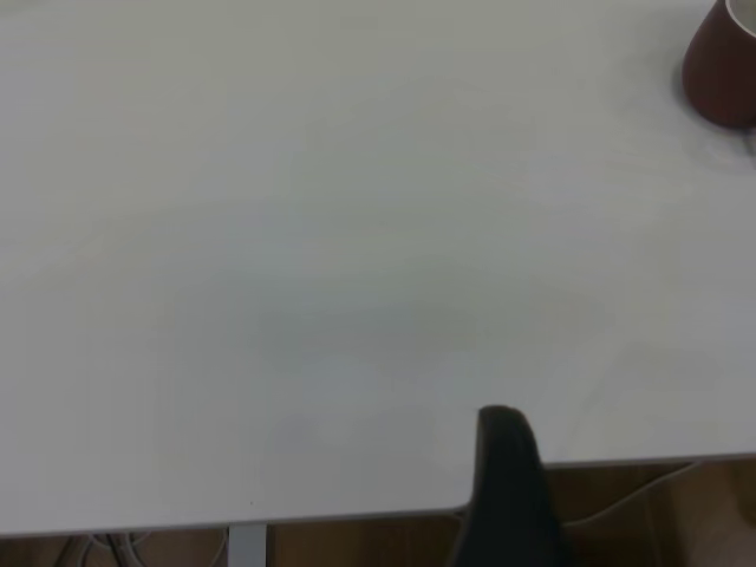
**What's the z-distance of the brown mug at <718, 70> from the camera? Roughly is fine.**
approximately 525 mm

